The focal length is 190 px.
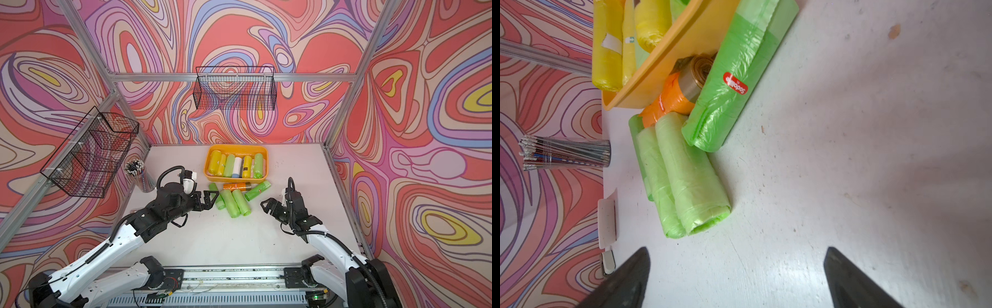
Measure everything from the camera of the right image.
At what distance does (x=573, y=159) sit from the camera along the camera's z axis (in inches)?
19.72

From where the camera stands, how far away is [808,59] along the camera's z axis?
0.518 ft

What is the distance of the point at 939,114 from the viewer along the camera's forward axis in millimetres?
110

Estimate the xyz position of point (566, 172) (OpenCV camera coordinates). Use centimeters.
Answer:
(-60.7, 5.9, 60.0)

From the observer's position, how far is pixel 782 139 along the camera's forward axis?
17.4cm

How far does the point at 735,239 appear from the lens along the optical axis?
8.32 inches

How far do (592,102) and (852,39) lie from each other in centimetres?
87.2

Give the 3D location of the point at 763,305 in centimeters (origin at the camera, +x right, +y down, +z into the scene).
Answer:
(1.6, 13.8, 18.6)

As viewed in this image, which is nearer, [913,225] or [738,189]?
[913,225]

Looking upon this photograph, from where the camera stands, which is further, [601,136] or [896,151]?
[601,136]

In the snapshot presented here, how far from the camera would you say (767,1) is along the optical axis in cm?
13.7

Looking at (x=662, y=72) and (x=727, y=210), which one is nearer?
(x=727, y=210)

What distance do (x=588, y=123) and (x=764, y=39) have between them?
2.613 ft

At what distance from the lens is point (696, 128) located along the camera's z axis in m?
0.18

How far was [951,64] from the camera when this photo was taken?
4.21 inches

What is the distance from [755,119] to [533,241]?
76.8 centimetres

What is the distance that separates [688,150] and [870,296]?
0.20 meters

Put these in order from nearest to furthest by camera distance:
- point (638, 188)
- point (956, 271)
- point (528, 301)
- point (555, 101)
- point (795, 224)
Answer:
1. point (956, 271)
2. point (795, 224)
3. point (638, 188)
4. point (528, 301)
5. point (555, 101)

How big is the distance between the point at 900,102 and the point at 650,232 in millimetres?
411

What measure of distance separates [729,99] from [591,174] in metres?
0.73

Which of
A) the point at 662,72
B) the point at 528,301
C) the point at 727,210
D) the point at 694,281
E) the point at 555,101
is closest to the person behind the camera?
the point at 727,210

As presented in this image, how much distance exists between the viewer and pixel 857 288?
74 millimetres

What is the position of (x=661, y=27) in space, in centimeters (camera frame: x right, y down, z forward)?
(-8.6, -12.0, 18.3)
